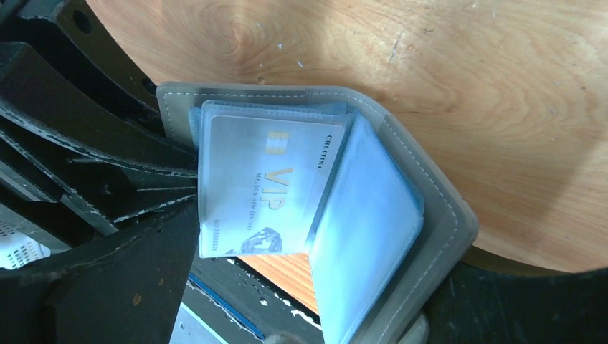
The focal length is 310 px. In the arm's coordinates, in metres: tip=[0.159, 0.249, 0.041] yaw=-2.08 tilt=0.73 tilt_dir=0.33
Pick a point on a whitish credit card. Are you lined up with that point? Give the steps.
Whitish credit card: pixel (269, 157)
Going straight down, the gripper lands at: (318, 185)
Offset right in the picture ≈ 0.002 m
Offset up in the picture ≈ 0.032 m
Picture right, in the arm's axes = (cos(yaw), sin(yaw)) = (cos(-2.08), sin(-2.08)) = (-0.487, -0.873)
Picture up, in the arm's axes = (-sin(yaw), cos(yaw)) = (0.873, -0.487)
Move = offset right * picture right + offset up * picture up = 0.002 * (-0.487, -0.873) + 0.032 * (0.873, -0.487) = (0.027, -0.017) m
Goal = tip + move = (0.159, 0.249) + (0.027, -0.017) = (0.186, 0.232) m
Distance to move = sqrt(0.027^2 + (-0.017)^2) = 0.032 m
Lined up (within 0.02 m)? 0.032 >= 0.02, so no
